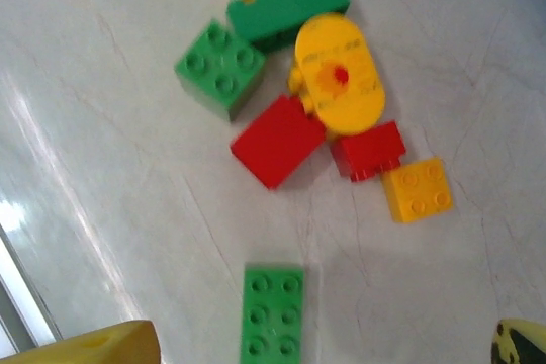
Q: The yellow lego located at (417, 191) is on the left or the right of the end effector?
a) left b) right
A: b
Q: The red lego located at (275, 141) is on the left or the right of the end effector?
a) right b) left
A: b
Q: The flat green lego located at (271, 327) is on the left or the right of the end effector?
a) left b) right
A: a
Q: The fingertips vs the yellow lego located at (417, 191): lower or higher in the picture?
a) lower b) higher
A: a
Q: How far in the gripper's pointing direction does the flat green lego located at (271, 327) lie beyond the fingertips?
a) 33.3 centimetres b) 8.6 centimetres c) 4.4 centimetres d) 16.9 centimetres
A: b
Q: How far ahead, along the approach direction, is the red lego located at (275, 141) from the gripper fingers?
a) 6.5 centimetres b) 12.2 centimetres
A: b
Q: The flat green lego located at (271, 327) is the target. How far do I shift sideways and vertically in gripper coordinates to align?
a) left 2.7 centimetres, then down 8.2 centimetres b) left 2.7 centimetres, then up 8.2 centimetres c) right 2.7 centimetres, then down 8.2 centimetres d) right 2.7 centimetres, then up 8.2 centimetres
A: a
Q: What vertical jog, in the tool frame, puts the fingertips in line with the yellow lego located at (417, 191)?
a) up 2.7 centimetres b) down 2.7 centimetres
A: b
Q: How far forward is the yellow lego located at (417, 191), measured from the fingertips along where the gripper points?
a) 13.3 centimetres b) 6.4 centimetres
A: a
